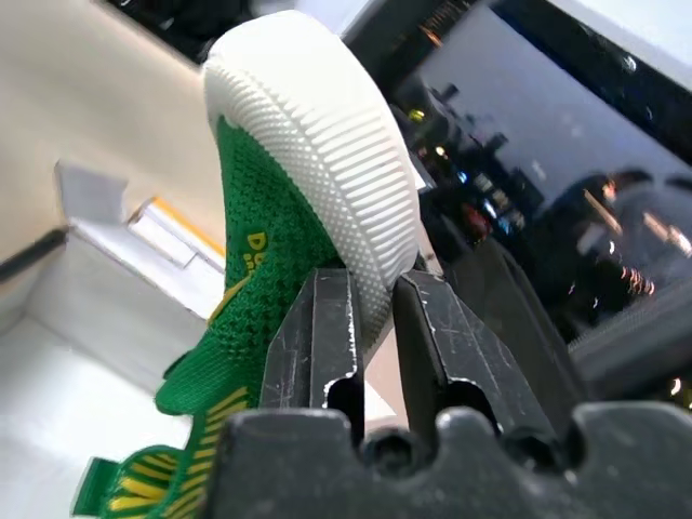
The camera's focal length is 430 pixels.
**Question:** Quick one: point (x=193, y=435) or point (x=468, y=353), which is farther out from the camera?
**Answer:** Looks like point (x=193, y=435).

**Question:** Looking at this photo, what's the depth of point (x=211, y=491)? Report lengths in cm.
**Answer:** Looks like 4.2 cm.

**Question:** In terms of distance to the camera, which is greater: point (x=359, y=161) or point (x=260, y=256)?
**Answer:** Point (x=260, y=256) is farther.

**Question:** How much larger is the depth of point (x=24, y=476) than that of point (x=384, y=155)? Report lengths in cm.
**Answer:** 8.9 cm farther.

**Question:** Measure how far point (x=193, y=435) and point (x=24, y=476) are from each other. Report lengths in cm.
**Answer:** They're about 10.0 cm apart.

